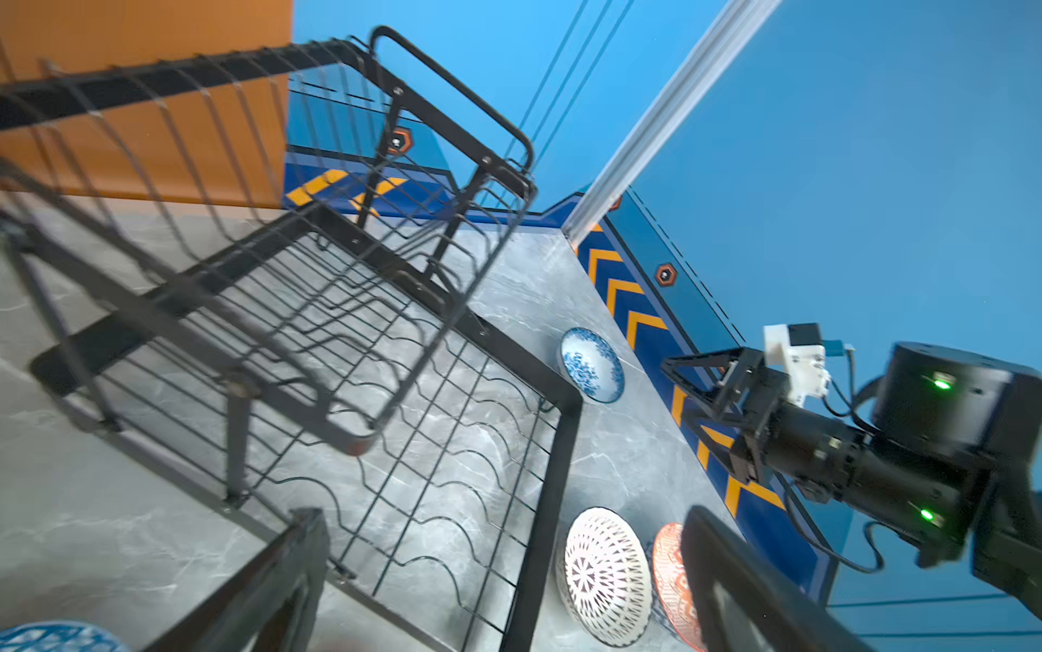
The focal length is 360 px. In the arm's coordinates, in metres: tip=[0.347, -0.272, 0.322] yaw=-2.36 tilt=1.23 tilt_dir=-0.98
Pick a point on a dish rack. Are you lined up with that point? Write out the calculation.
Dish rack: at (305, 345)
Where the gripper would land, going straight down: (321, 621)
Offset right in the picture ≈ -0.088 m
Offset up in the picture ≈ 0.224 m
Picture right, in the arm's axes = (cos(yaw), sin(yaw)) = (cos(-2.36), sin(-2.36)) = (-0.710, -0.704)
Picture up, in the arm's axes = (-sin(yaw), cos(yaw)) = (0.704, -0.710)
Move = offset right · picture right + offset up · picture up = -0.088 · (-0.710, -0.704) + 0.224 · (0.704, -0.710) = (0.220, -0.097) m
Target = tip + move = (0.347, -0.272) + (0.220, -0.097) = (0.567, -0.369) m
Distance to move = √(0.220² + (-0.097)²) = 0.240 m
Lined up (within 0.02 m)? 0.240 ≥ 0.02, so no
